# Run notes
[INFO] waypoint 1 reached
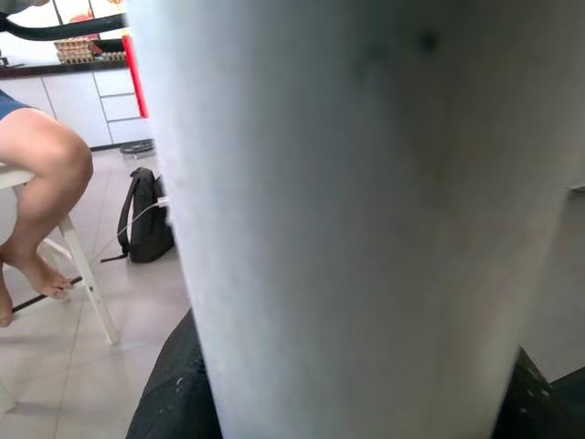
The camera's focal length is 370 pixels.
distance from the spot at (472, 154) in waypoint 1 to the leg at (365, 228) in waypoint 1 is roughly 0.7 inches
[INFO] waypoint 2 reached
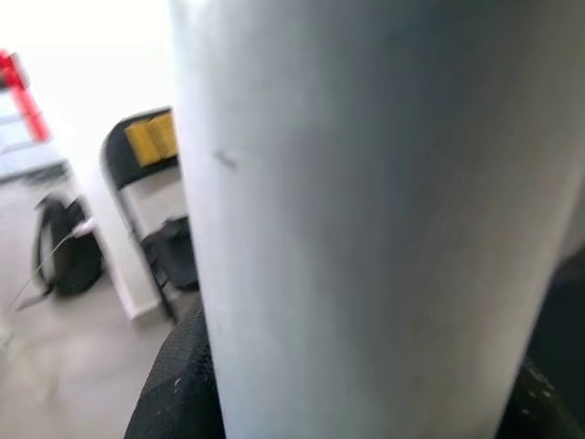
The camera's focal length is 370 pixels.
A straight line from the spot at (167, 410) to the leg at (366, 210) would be 1.7 inches long.
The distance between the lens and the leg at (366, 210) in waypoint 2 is 2.0 inches.
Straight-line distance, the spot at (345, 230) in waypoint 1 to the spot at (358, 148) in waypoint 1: 0.4 inches.
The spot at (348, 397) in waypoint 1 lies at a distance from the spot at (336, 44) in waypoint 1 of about 2.1 inches.
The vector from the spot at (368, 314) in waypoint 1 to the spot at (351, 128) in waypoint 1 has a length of 1.1 inches.
